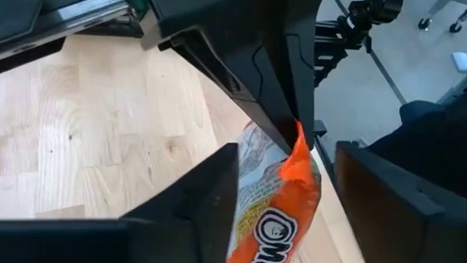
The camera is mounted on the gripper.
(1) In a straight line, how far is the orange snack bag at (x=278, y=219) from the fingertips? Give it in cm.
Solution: 2.4 cm
